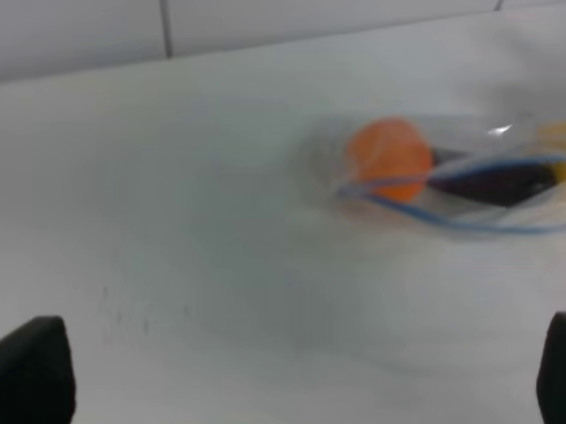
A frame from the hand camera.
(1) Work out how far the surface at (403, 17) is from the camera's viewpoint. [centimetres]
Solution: 65.1 cm
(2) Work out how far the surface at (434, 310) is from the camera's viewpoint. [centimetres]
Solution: 44.4 cm
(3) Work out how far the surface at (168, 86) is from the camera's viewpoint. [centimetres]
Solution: 57.2 cm
